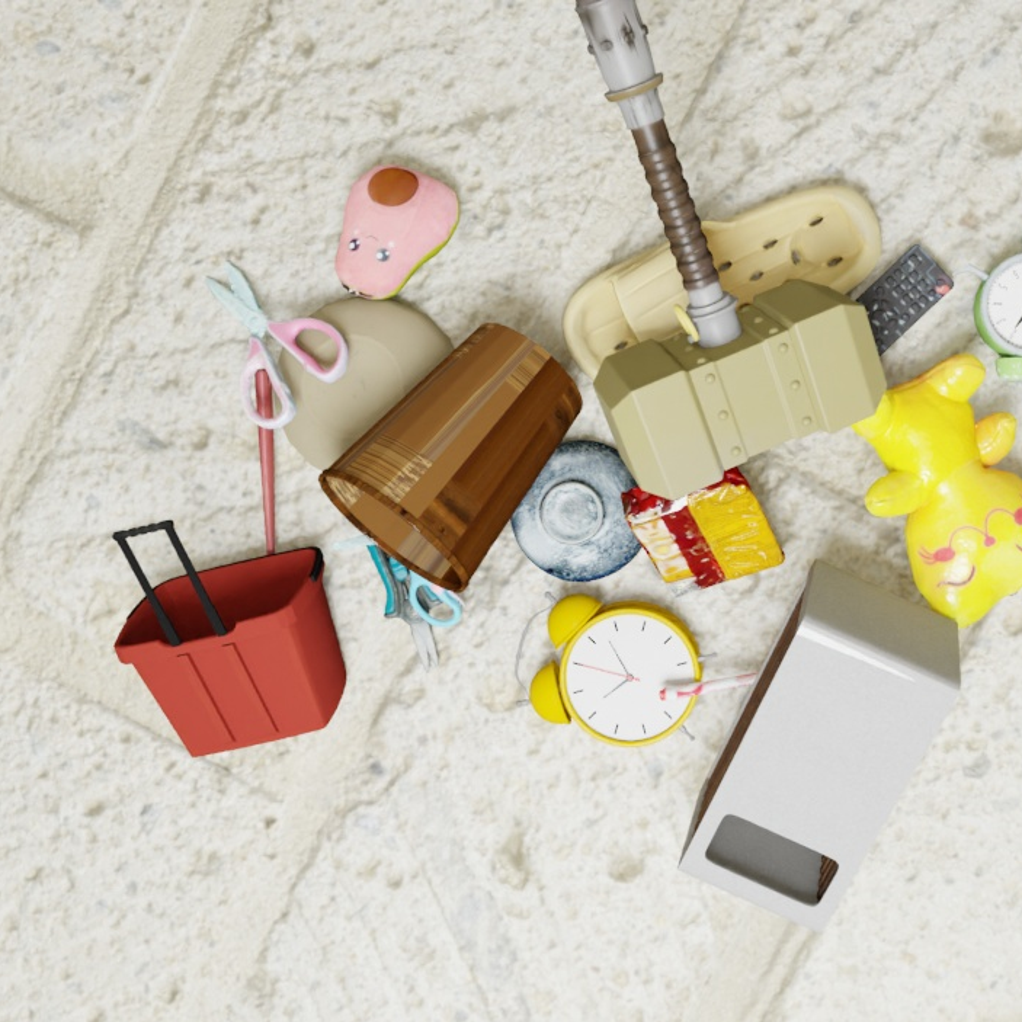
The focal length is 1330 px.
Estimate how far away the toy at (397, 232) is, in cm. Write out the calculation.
Edge pixels: (389, 165), (389, 298)
Physical size ≈ 10.4 cm
Apparent size = 298 − 165 = 133 px
Distance from the camera = focal length × physical size / apparent size = 1330 × 10.4 / 133 = 104.0 cm
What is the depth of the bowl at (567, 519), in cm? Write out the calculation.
Edge pixels: (576, 439), (576, 582)
Physical size ≈ 11.1 cm
Apparent size = 582 − 439 = 143 px
Distance from the camera = focal length × physical size / apparent size = 1330 × 11.1 / 143 = 103.2 cm
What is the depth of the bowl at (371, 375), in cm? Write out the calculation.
Edge pixels: (286, 438), (421, 310)
Physical size ≈ 14.6 cm
Apparent size = √((421 − 286)² + (438 − 310)²) = 186 px
Distance from the camera = focal length × physical size / apparent size = 1330 × 14.6 / 186 = 104.4 cm
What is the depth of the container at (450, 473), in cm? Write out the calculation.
Edge pixels: (530, 339), (381, 548)
Physical size ≈ 19.2 cm
Apparent size = √((530 − 381)² + (548 − 339)²) = 257 px
Distance from the camera = focal length × physical size / apparent size = 1330 × 19.2 / 257 = 99.4 cm
